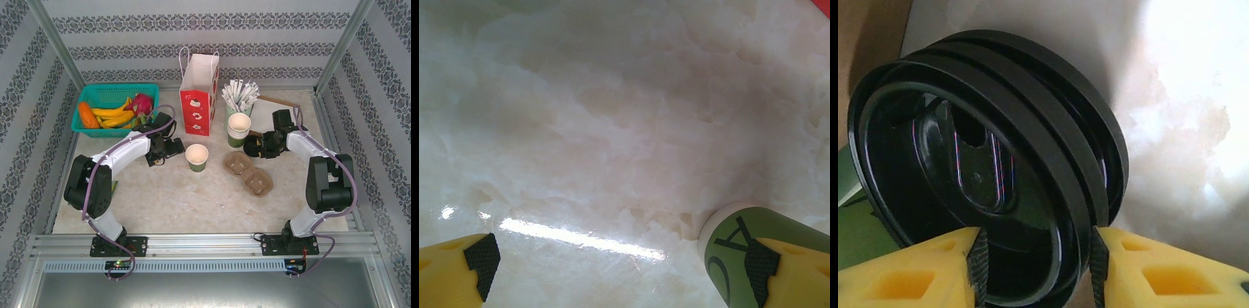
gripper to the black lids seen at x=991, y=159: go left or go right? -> I'd say left.
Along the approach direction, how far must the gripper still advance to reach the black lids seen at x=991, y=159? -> 3.6 cm along the approach axis.
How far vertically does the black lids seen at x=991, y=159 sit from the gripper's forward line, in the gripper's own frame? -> Nudge it 0.2 cm up.
